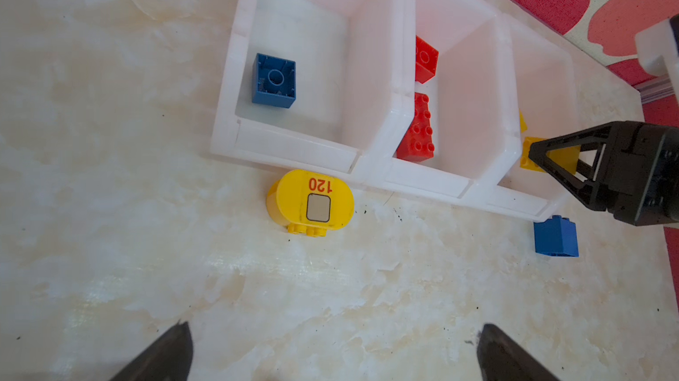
If a waterline drawn on the image rose steadily from its bottom edge, which of the rounded yellow lego at (309, 199) or the blue cube brick at (274, 87) would it reach last? the blue cube brick
After turning the picture upside down, would the blue cube brick at (274, 87) end up nearer the top edge than the rounded yellow lego at (309, 199)? no
